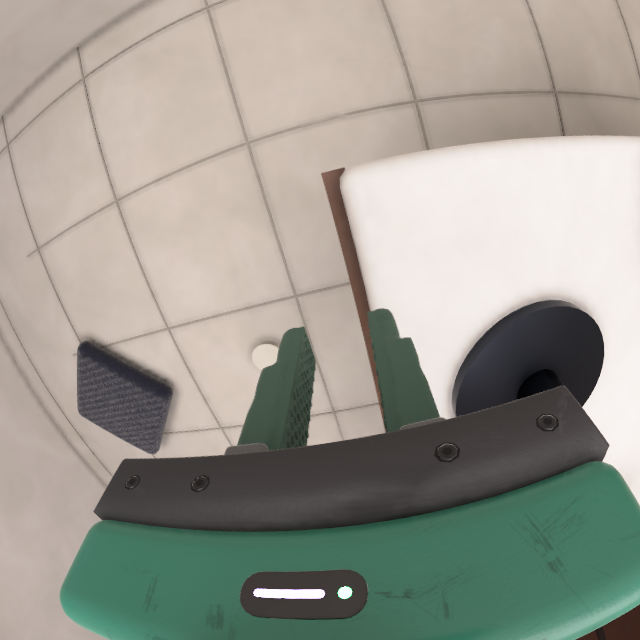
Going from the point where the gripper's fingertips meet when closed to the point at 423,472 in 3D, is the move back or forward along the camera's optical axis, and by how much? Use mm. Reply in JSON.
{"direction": "back", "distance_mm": 100}

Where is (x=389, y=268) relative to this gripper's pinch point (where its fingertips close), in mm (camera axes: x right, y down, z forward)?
(44, -47, 97)

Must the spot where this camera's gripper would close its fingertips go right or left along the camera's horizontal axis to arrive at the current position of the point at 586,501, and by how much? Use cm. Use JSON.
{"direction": "right", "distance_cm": 3.1}

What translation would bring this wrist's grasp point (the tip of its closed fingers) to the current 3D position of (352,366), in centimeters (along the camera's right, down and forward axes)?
(10.6, 15.7, 101.9)

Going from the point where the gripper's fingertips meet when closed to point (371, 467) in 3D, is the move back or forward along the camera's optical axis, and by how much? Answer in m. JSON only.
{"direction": "back", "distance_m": 0.096}

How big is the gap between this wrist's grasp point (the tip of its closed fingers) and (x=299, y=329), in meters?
0.019

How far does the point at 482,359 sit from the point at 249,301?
0.901 meters

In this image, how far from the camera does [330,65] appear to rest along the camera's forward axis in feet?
2.445

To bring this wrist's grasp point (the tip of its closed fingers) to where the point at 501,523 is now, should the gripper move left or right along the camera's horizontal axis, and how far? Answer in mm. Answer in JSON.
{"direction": "right", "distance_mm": 17}

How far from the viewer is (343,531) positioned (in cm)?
4.6

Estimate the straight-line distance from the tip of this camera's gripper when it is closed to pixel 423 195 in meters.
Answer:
0.138

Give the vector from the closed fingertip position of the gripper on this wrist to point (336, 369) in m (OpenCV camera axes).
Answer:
(0.049, 0.169, 1.028)

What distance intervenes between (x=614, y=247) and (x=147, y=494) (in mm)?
373

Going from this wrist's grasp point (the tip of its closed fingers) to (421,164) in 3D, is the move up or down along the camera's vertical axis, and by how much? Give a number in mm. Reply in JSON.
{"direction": "up", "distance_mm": 120}

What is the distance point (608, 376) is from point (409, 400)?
1.238 feet

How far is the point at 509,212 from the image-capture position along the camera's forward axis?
22.3cm

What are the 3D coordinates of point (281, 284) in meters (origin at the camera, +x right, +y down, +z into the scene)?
(-0.122, -0.113, 1.048)

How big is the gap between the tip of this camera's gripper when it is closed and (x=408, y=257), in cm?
12.3

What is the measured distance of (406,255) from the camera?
0.801 feet

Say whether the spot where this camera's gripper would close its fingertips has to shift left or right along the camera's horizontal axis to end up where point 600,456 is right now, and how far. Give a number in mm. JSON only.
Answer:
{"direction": "right", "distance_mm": 41}
